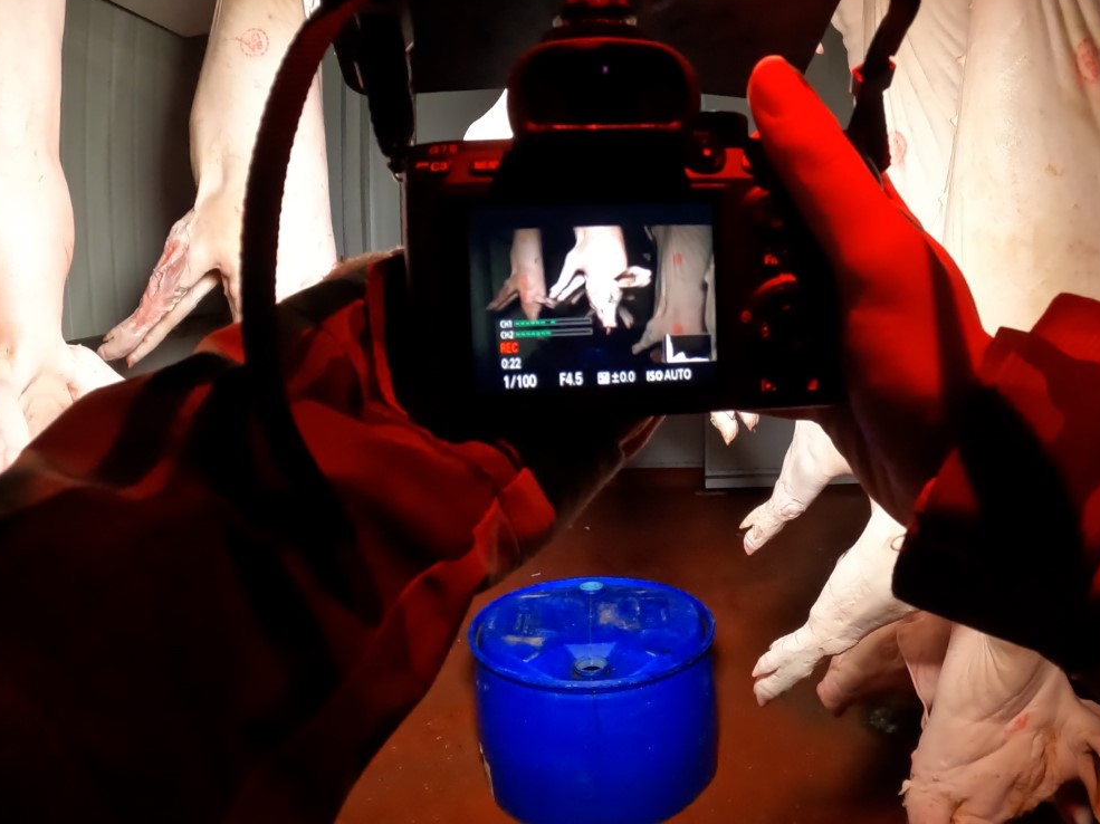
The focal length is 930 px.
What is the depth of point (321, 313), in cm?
25.1
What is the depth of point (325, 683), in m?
0.21
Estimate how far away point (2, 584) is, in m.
0.19
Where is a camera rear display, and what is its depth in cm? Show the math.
Location: (593, 296)
Opposite edges: (471, 296), (715, 296)
Apparent span = 715 - 471 = 244 px
True span ≈ 6.5 cm
Distance = focal length · true span / apparent span = 930 · 6.5 / 244 = 24.8 cm
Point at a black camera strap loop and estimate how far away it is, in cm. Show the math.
Location: (268, 251)
Opposite edges: (314, 530), (327, 0)
Apparent span = √((327 - 314)² + (530 - 0)²) = 530 px
True span ≈ 12.1 cm
Distance = focal length · true span / apparent span = 930 · 12.1 / 530 = 21.2 cm
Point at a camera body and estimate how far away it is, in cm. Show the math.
Location: (614, 247)
Opposite edges: (407, 155), (837, 347)
Apparent span = √((837 - 407)² + (347 - 155)²) = 471 px
True span ≈ 12.7 cm
Distance = focal length · true span / apparent span = 930 · 12.7 / 471 = 25.1 cm
